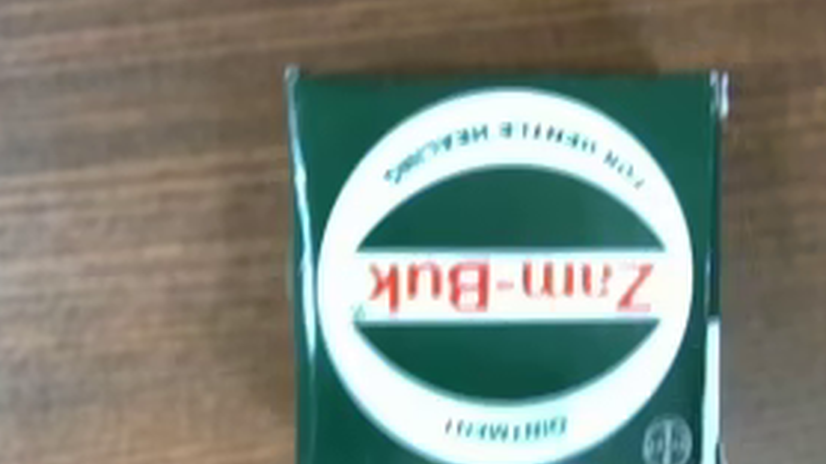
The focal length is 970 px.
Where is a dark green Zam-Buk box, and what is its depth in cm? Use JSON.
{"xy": [503, 290], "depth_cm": 14.4}
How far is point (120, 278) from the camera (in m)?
0.165
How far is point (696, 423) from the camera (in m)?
0.149
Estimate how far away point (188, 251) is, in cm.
16.5
